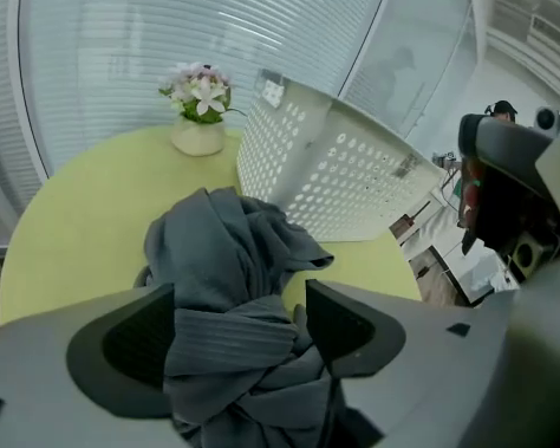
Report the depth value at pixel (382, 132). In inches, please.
Somewhere near 6.3 in.
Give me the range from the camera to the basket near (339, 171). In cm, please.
18.7 cm.
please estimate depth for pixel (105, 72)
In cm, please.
That's 20.5 cm.
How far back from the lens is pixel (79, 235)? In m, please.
0.134 m or so.
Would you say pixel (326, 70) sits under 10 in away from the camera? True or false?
False
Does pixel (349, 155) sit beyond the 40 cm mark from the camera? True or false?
False
